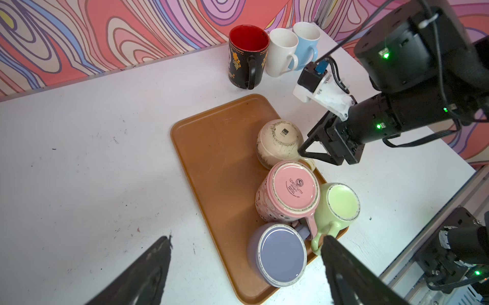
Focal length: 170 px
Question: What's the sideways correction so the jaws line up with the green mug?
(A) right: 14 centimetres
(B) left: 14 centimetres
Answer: A

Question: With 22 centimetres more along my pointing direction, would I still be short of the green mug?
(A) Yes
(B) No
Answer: B

